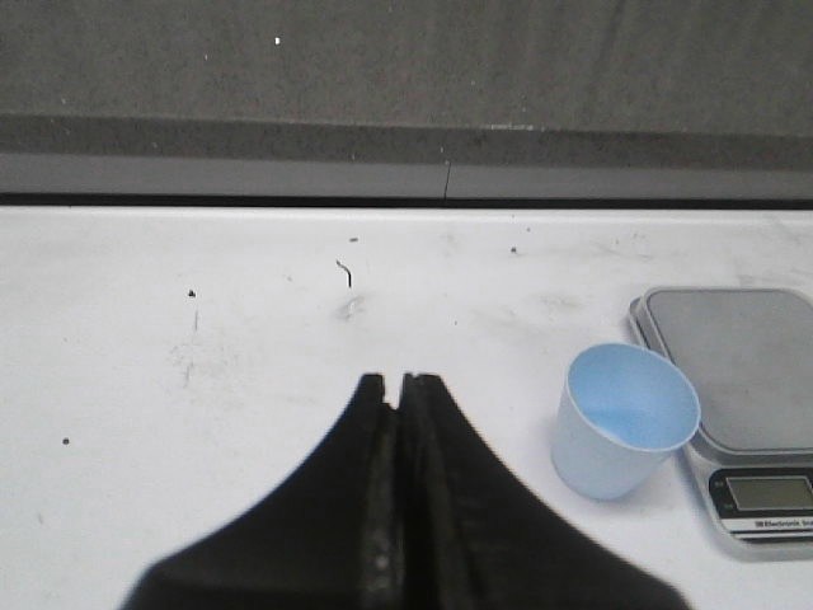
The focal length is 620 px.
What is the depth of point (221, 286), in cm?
51.1
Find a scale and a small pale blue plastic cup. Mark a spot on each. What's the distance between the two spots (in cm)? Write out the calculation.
Scale: at (741, 342), depth ≈ 45.7 cm
Small pale blue plastic cup: at (628, 407), depth ≈ 41.9 cm
Offset in the image plane ≈ 10.3 cm
Depth offset = 45.7 − 41.9 = 3.8 cm
Straight-line distance = √(offset in the image plane² + depth offset²) = √(10.3² + 3.8²) = 11.0 cm
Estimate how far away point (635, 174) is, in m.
0.600
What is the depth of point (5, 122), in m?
0.506
